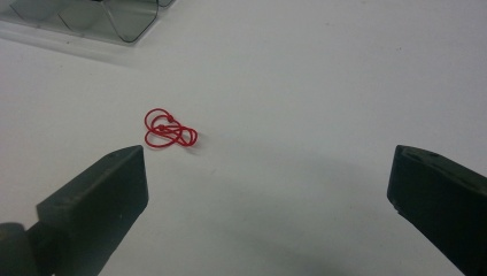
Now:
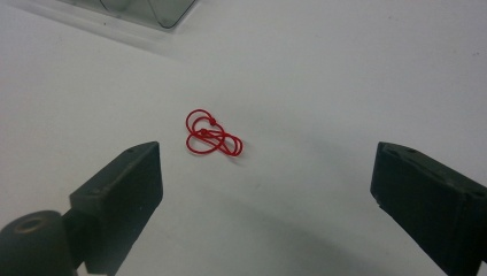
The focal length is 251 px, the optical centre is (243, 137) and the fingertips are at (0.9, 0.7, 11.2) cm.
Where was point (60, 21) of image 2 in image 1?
[22, 42]
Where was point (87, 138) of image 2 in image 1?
[46, 144]
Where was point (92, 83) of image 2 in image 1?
[53, 94]
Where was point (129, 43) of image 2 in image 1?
[91, 57]
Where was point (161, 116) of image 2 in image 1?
[121, 118]
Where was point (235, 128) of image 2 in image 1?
[191, 122]
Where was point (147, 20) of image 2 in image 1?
[109, 36]
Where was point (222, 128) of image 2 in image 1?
[179, 123]
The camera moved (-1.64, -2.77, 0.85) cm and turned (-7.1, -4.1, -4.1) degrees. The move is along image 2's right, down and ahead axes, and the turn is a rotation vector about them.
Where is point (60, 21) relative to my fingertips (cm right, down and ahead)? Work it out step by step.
Match in image 1: (22, 42)
Lens distortion: small
Without the rotation = (22, 42) rotated by (7.1, 4.1, 4.1) degrees = (49, -4)
Shift in y = -4 - 21 = -25 px
Pixels from centre = -4 - 137 = -141 px
Depth = (focal length × move down - pixels from centre × move ahead) / shift = (251 × (-2.77) - (-141) × 0.85) / (-25) = (-695.27 - (-119.85)) / (-25) = -575.42 / (-25) = 23.0 cm
Right of the camera ≈ -17.0 cm
Down from the camera ≈ -10.8 cm
Offset = (right, down, depth) - fingertips = (-17.0, -10.8, 23.0) - (0.9, 0.7, 11.2) = (-17.9, -11.5, 11.8) cm
Between the fingers? no
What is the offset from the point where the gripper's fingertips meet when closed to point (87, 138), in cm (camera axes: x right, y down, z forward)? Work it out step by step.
Match in image 1: (46, 144)
Lens distortion: small
Without the rotation = (46, 144) rotated by (7.1, 4.1, 4.1) degrees = (73, 100)
Shift in y = 100 - 138 = -38 px
Pixels from centre = 100 - 137 = -37 px
Depth = (focal length × move down - pixels from centre × move ahead) / shift = (251 × (-2.77) - (-37) × 0.85) / (-38) = (-695.27 - (-31.45)) / (-38) = -663.82 / (-38) = 17.5 cm
Right of the camera = (x - centre x) × depth / focal length = (87 - 243) × 17.5 / 251 = -10.9 cm
Down from the camera = (y - centre y) × depth / focal length = (138 - 137) × 17.5 / 251 = 0.1 cm
Offset = (right, down, depth) - fingertips = (-10.9, 0.1, 17.5) - (0.9, 0.7, 11.2) = (-11.8, -0.6, 6.3) cm
Between the fingers? no
